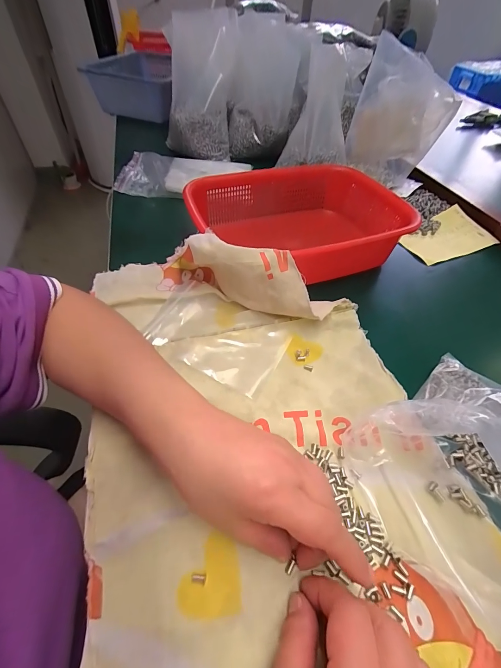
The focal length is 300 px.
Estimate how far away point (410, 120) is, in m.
0.491
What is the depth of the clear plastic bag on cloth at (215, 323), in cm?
33.4
